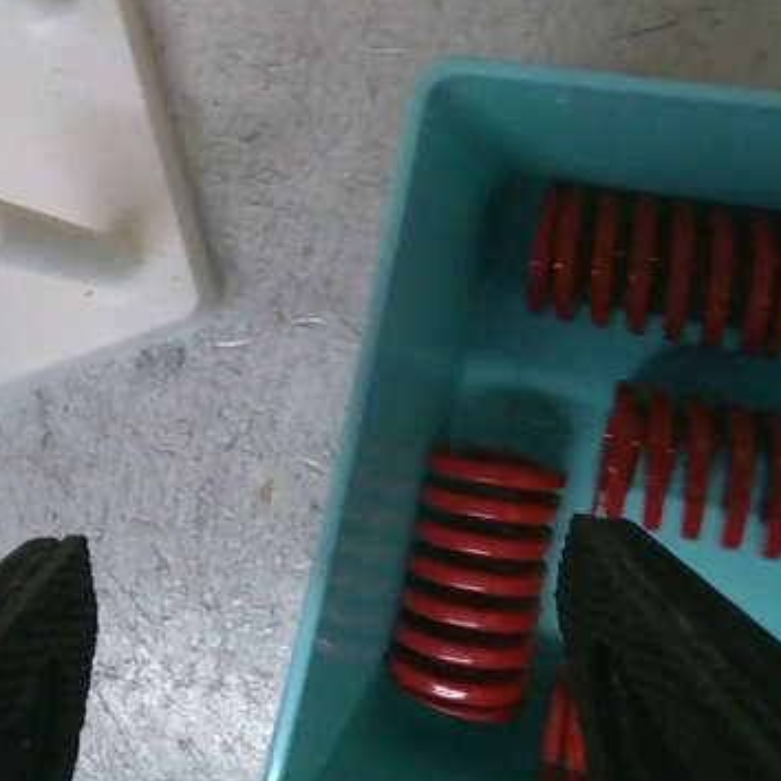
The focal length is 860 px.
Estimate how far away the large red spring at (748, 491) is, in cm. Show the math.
Real size ~ 2.7 cm
Endpoints: (738, 545), (764, 410)
Apparent size = sqrt((764 - 738)**2 + (545 - 410)**2) = 137 px
Depth = focal length * real size / apparent size = 860 * 2.7 / 137 = 16.9 cm
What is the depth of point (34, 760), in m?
0.081
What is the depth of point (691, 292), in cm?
16.9
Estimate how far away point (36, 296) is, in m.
0.227
